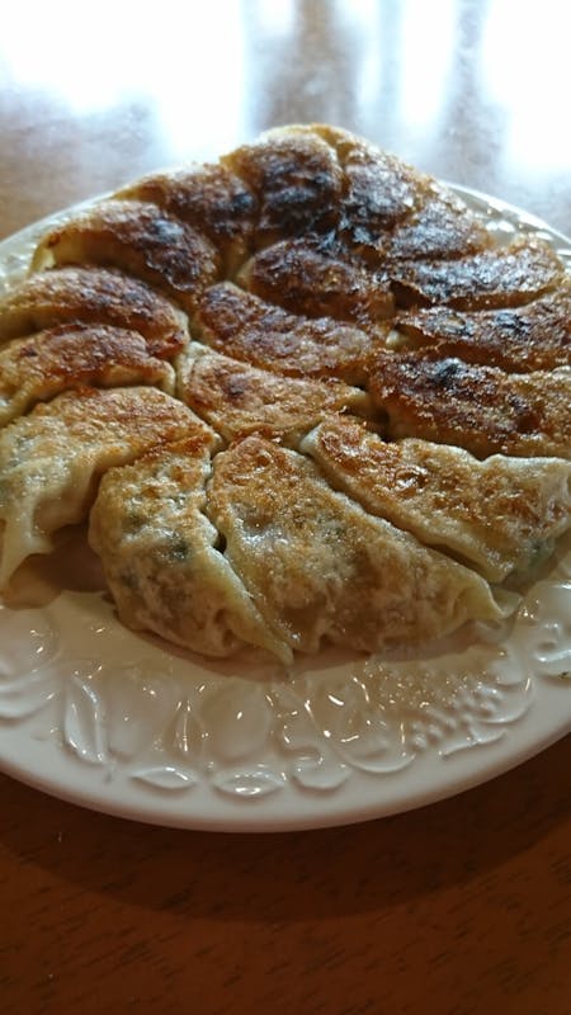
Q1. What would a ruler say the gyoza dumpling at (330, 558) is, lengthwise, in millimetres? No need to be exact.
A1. The estimate for the length of the gyoza dumpling at (330, 558) is 78 mm.

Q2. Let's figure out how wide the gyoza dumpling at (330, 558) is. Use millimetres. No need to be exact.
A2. To grasp the gyoza dumpling at (330, 558), the gripper must open about 38 mm.

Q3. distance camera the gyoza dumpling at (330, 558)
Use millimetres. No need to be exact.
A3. From the viewpoint of this photo, the gyoza dumpling at (330, 558) is 345 mm away.

